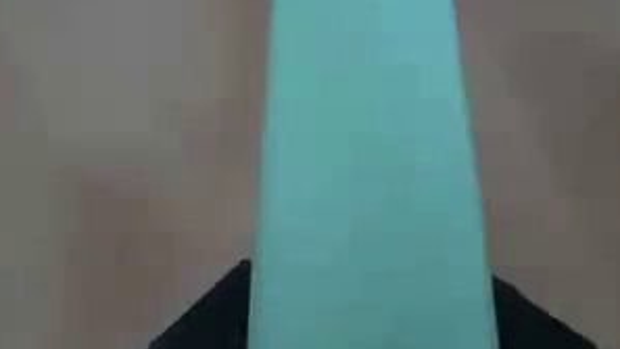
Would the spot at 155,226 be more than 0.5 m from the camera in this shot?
no

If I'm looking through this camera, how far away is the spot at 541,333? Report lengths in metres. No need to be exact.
0.08 m

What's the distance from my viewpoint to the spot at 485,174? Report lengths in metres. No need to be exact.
0.23 m

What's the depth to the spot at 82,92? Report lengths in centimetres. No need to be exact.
28 cm

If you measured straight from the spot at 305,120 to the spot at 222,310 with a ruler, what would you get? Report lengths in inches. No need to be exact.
1 in

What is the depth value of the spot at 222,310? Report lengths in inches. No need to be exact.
3 in

